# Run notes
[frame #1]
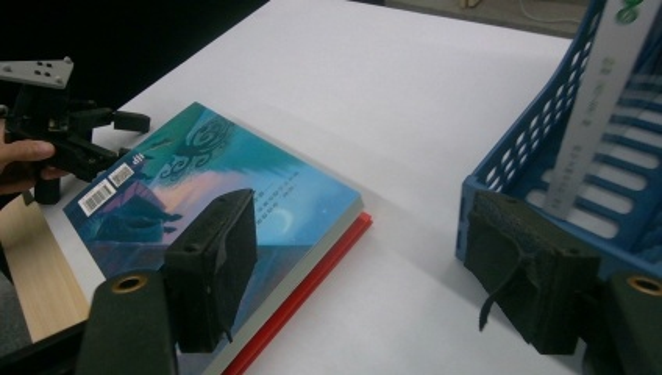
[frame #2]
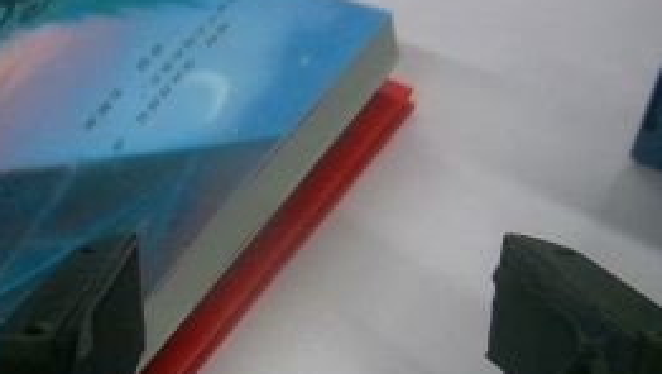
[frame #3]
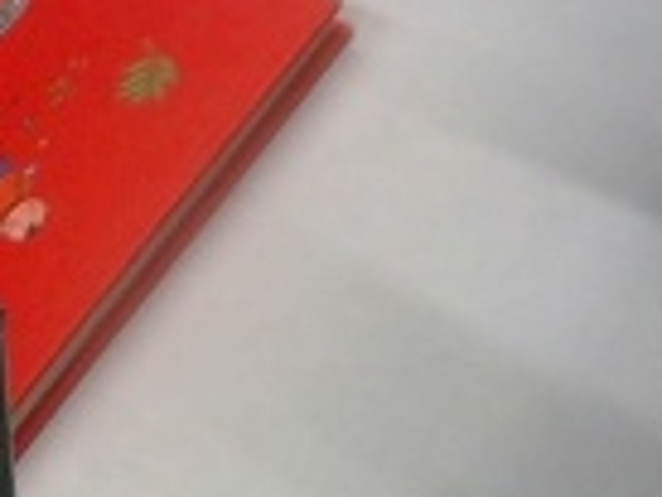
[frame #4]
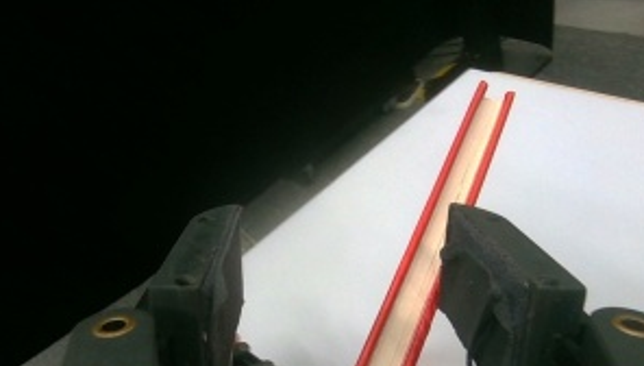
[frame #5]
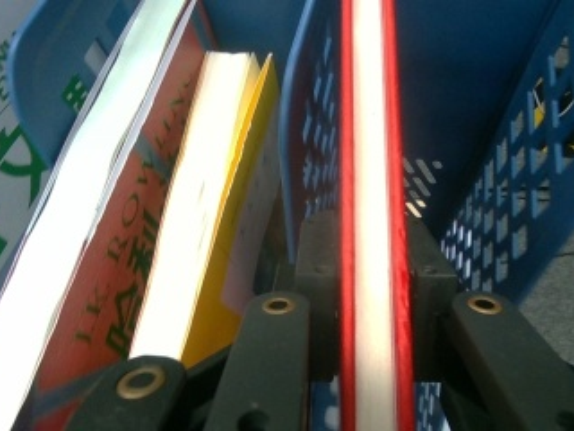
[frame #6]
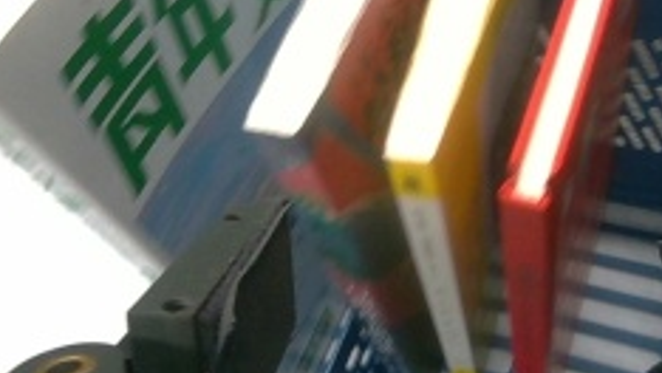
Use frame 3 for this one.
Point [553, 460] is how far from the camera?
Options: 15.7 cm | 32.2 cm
15.7 cm
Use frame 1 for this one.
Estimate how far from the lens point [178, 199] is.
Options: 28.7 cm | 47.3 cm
28.7 cm
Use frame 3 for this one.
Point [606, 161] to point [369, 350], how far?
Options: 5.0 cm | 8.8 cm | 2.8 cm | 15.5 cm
5.0 cm
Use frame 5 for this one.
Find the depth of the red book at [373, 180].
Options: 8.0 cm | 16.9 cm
8.0 cm
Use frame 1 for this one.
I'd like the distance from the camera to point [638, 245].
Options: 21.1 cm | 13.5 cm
21.1 cm
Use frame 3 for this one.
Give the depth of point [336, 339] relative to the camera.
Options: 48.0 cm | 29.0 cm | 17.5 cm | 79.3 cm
17.5 cm
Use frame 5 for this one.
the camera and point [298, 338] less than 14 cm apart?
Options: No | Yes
Yes
